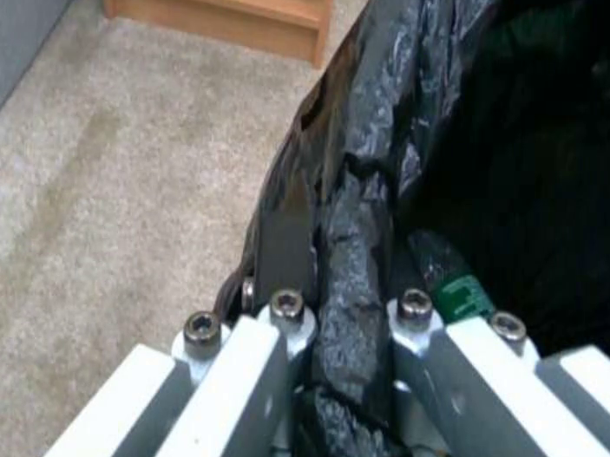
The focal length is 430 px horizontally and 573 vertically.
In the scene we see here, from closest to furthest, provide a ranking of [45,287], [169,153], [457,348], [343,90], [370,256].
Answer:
[457,348], [370,256], [343,90], [45,287], [169,153]

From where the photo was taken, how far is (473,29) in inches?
5.38

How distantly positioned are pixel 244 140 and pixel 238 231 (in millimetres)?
136

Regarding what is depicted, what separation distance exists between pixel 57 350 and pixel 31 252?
10.9 centimetres

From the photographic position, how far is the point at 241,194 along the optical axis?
56.3cm

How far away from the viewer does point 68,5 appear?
0.724 m

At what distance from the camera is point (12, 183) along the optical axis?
509 mm

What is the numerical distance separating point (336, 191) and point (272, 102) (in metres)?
0.585

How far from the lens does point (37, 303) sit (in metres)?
0.435

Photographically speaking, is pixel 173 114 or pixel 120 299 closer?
pixel 120 299

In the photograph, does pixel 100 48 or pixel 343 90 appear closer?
pixel 343 90

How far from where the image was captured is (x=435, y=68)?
0.130 meters

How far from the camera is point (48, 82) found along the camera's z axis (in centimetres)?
61.7

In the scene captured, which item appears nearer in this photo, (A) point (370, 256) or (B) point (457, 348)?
(B) point (457, 348)

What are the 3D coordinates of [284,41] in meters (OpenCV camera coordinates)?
(-0.037, -0.246, 0.734)

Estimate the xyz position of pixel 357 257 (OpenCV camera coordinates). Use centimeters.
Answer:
(1.2, 0.5, 10.2)

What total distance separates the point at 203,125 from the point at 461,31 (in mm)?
531

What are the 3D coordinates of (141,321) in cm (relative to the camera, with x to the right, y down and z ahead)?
(-17.5, 7.4, 44.6)

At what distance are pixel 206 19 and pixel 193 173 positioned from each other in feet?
0.887

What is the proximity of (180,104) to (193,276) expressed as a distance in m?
0.249

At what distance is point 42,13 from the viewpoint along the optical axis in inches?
25.25

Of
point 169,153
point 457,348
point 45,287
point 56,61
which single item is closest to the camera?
point 457,348

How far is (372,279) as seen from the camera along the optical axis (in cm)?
9.9
